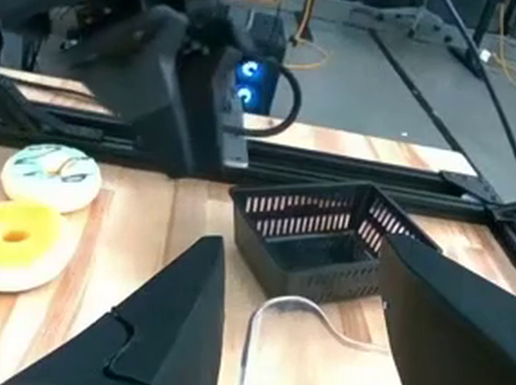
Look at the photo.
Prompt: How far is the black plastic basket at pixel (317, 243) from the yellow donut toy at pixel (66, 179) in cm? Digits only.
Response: 23.2

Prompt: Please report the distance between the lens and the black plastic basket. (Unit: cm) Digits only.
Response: 55.2

